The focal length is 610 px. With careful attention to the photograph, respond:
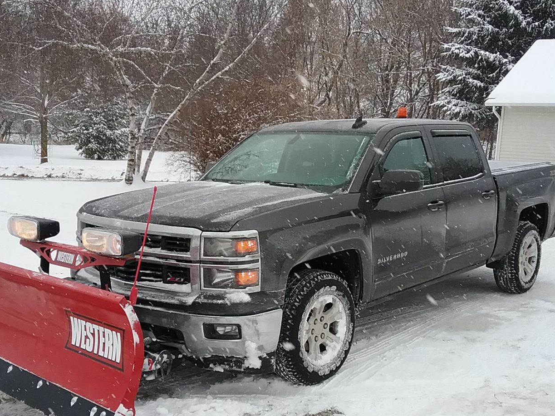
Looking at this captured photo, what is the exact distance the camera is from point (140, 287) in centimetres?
395

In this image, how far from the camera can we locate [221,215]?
387cm

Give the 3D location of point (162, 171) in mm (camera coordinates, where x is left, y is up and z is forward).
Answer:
(4698, 1480, 24934)

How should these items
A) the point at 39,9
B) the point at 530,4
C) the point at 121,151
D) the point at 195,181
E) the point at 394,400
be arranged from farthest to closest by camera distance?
the point at 121,151, the point at 530,4, the point at 39,9, the point at 195,181, the point at 394,400

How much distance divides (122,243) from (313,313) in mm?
1509

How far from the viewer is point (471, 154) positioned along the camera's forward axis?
6192 millimetres

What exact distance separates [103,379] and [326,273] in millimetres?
1708

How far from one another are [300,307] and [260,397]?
27.5 inches

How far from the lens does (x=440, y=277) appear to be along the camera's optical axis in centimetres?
570

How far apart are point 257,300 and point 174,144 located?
16020 millimetres

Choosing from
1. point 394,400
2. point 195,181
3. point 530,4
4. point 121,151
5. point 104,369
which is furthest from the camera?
point 121,151

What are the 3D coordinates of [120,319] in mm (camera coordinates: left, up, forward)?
(835, -596, 3224)

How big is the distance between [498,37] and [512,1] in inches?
65.2

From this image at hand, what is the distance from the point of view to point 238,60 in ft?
56.7

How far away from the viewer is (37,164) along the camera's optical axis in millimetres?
26845

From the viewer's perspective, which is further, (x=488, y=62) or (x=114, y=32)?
(x=488, y=62)

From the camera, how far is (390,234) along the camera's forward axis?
4880mm

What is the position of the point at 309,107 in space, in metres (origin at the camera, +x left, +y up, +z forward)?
(-0.92, 2.92, 17.69)

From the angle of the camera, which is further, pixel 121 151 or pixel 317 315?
pixel 121 151

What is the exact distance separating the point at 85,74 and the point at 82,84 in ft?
5.38

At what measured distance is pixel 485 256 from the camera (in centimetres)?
627

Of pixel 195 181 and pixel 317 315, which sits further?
pixel 195 181

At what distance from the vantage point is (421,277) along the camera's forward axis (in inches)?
211
